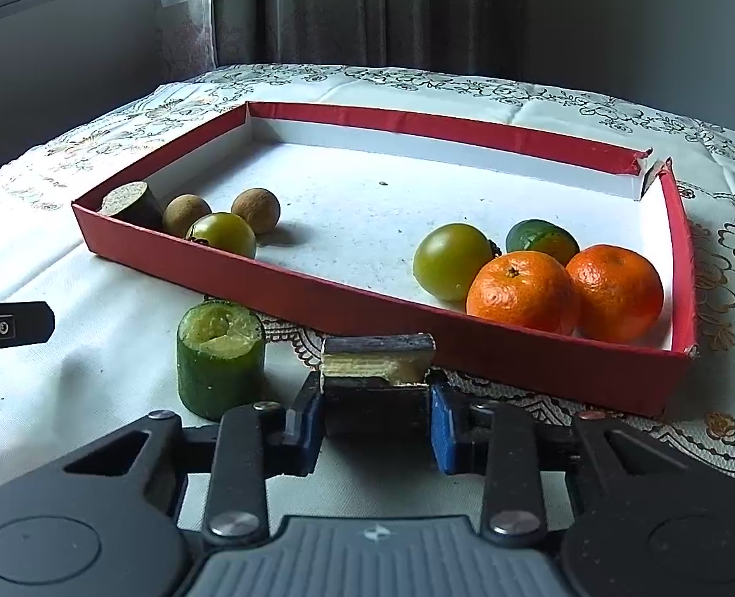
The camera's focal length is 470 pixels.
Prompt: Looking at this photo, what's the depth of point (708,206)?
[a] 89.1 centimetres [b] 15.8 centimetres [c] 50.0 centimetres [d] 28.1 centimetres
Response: [d]

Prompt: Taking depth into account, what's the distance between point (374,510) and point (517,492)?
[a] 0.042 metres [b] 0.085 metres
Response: [b]

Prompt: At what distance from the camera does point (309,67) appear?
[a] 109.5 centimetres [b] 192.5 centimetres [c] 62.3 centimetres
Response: [c]

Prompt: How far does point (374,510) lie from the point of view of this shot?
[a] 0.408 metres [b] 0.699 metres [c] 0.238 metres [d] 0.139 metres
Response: [d]

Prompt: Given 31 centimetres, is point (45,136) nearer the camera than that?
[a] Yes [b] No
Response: [b]

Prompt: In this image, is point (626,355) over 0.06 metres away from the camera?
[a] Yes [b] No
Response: [a]

